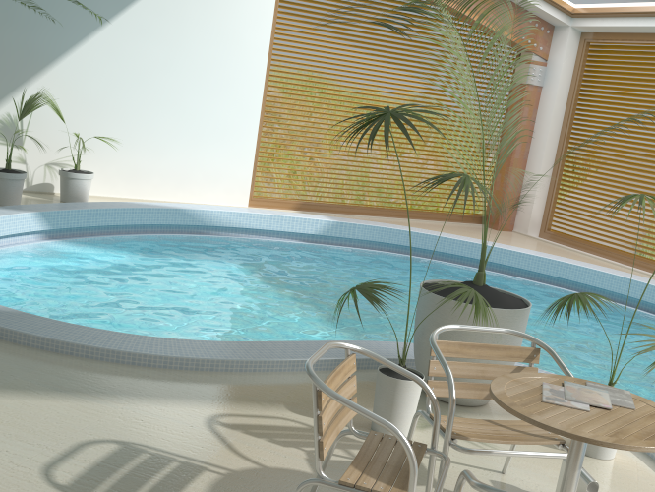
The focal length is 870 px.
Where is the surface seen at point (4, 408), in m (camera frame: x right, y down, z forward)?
(-1.55, 0.78, 4.08)

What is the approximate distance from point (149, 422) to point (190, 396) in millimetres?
461

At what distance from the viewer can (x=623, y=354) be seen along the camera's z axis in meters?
8.11

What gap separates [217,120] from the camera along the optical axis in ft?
37.2

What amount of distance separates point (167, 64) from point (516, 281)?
5103 mm

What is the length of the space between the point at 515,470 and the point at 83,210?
6400 millimetres

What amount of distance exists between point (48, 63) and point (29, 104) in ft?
2.95

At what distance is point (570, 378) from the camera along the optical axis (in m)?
3.53

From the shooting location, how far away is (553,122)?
13.0 meters

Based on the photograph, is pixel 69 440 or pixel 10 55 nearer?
pixel 69 440

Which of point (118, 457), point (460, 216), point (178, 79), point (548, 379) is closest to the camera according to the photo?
point (548, 379)

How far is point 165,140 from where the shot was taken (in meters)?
11.1

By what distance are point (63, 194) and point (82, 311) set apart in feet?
12.2

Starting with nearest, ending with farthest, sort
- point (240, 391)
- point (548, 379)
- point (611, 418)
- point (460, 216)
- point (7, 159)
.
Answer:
point (611, 418) → point (548, 379) → point (240, 391) → point (7, 159) → point (460, 216)

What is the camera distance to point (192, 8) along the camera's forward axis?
1087cm

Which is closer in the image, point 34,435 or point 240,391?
point 34,435

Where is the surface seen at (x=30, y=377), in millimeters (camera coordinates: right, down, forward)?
(-1580, 699, 4537)

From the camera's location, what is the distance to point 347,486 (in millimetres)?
3057

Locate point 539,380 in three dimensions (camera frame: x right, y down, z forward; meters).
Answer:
(0.82, 0.52, 3.44)

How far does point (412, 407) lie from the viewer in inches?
178

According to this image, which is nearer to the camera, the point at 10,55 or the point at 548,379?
the point at 548,379

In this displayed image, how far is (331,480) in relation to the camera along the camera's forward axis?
3.09 meters

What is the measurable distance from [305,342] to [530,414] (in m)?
2.81
